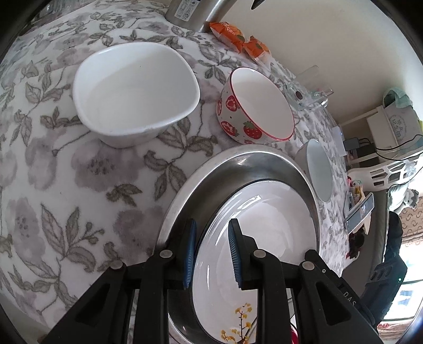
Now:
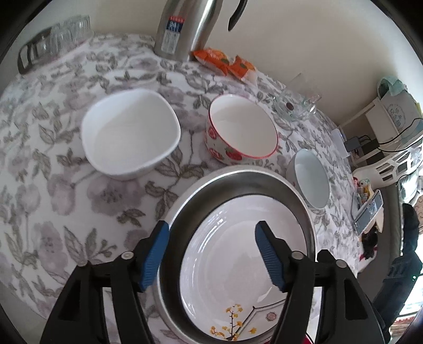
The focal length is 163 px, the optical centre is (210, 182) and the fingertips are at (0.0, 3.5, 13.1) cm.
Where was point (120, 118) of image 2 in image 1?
[125, 74]
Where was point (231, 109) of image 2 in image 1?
[251, 84]
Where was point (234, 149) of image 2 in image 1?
[256, 125]
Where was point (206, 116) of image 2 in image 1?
[226, 85]
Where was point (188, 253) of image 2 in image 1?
[203, 246]
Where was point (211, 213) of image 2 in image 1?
[230, 198]
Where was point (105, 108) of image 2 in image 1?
[107, 58]
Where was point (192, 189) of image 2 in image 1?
[208, 165]
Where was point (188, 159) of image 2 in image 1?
[196, 130]
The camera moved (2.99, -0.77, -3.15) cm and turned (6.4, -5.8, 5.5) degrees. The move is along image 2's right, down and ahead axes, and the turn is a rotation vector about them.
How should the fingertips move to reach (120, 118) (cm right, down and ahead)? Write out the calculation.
In image 1: (125, 74)
Lens distortion: too large to triangulate
Estimated depth: about 18.8 cm
Right of the camera: about -12.5 cm
Down from the camera: about -8.8 cm
From the fingertips = (right, down, depth) - fingertips = (-12.5, -8.8, 18.8) - (0.0, 3.5, 13.1) = (-12.5, -12.3, 5.7) cm
Is that point where the fingertips would close? no
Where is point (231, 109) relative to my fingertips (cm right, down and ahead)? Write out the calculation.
In image 1: (251, 84)
Lens distortion: significant, but it mostly cancels in the depth
Corrected for the turn = (251, 84) rotated by (-6.4, 5.8, -5.5) degrees = (257, 101)
Parallax in x = 257 - 231 = 26 px
Pixels from centre = 257 - 210 = 47 px
Depth = (focal length * move right - pixels from centre * move ahead) / parallax = (163 * 2.99 - 47 * (-3.15)) / 26 = (487.37 - (-148.05)) / 26 = 635.42 / 26 = 24.4 cm
Right of the camera: about 3.4 cm
Down from the camera: about -11.8 cm
From the fingertips = (right, down, depth) - fingertips = (3.4, -11.8, 24.4) - (0.0, 3.5, 13.1) = (3.4, -15.3, 11.3) cm
Is that point where the fingertips would close? no
